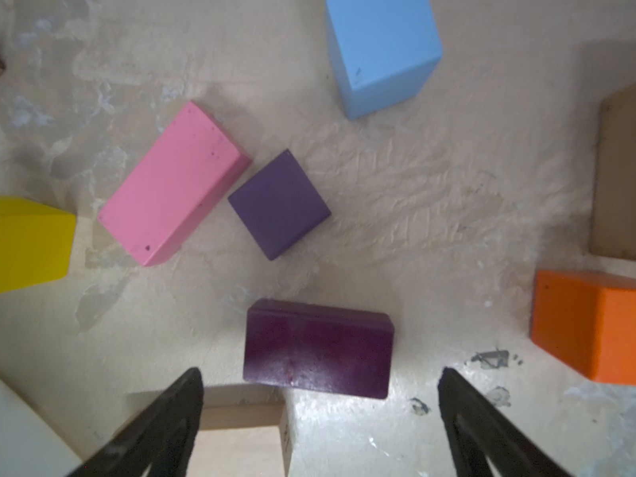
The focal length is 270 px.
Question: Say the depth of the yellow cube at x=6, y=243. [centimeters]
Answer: 10.5 centimeters

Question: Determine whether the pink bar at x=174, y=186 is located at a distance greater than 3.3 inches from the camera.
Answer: Yes

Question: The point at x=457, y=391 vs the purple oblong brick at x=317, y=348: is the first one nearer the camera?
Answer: Yes

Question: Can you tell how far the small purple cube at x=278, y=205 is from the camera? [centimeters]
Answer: 10.6 centimeters

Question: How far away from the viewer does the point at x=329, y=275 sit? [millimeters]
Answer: 122 millimeters

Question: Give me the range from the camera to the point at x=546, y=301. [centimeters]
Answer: 10.7 centimeters

